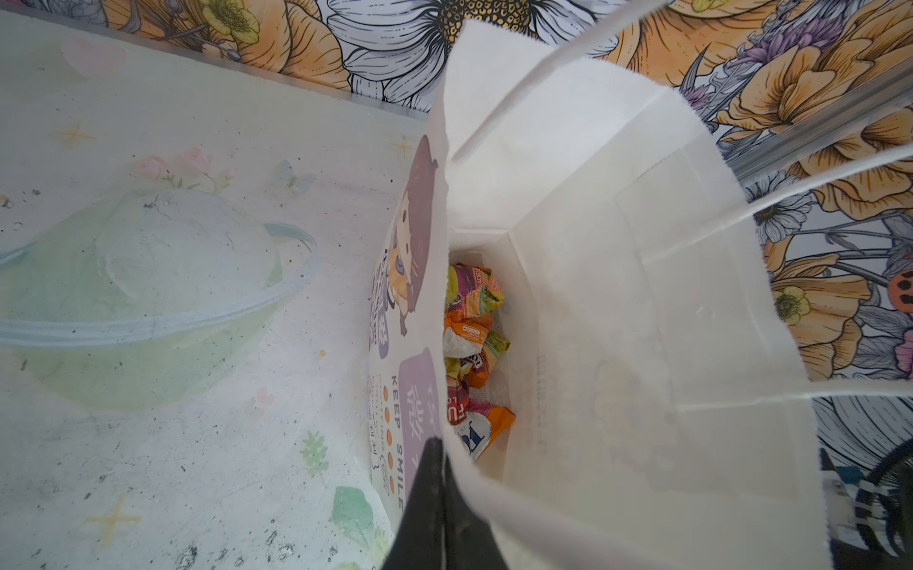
**Which way, and how far, should the hand shift sideways to be centered on the paper bag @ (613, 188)? Round it.**
0.11m to the right

